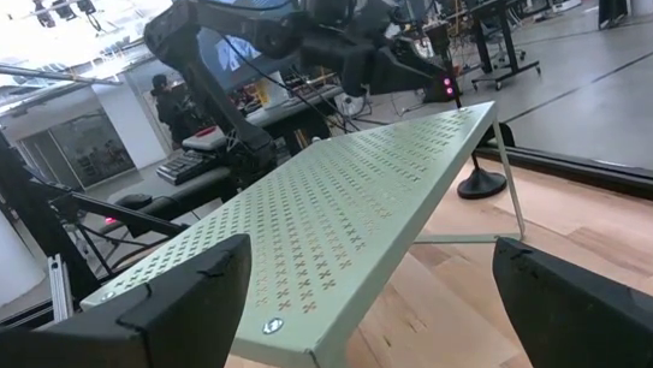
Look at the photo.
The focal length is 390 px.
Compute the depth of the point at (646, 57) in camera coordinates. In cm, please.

360.8 cm

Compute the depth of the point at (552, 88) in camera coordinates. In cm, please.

354.8 cm

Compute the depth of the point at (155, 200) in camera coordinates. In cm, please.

107.1 cm

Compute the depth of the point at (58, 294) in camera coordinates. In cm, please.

66.0 cm

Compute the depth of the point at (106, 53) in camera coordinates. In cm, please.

449.5 cm

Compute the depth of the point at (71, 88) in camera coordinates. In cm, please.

432.8 cm

